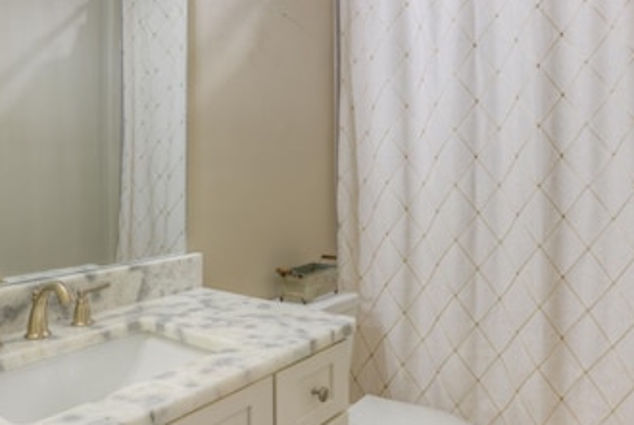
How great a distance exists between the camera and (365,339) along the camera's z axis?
2158mm

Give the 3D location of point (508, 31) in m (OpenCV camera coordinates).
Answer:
(0.61, -0.59, 1.76)

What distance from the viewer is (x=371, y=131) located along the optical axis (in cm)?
208

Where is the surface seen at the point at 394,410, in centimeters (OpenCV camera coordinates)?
(24, 60, 182)

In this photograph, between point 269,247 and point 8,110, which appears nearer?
point 8,110

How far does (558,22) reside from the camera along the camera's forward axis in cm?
168

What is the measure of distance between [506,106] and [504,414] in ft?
3.24

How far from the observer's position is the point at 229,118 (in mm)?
1723

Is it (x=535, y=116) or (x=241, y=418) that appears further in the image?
(x=535, y=116)

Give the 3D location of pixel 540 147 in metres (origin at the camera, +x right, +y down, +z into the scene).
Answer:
(0.69, -0.21, 1.74)

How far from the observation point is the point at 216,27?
1.65 m

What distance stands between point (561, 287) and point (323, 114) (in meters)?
1.02

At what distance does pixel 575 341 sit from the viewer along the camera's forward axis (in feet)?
5.76

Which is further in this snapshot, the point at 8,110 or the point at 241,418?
the point at 8,110

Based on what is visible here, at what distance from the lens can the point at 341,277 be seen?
2.18 meters

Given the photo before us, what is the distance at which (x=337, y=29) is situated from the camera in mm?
2165

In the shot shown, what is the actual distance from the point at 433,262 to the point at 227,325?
94cm

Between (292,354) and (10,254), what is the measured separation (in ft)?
2.18

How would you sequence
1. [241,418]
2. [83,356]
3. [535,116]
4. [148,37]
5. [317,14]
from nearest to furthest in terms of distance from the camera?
[241,418] < [83,356] < [148,37] < [535,116] < [317,14]

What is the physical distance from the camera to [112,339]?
4.09 feet

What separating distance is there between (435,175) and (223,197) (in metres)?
0.73

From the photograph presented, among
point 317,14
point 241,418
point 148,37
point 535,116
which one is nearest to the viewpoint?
point 241,418

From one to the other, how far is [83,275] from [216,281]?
18.7 inches
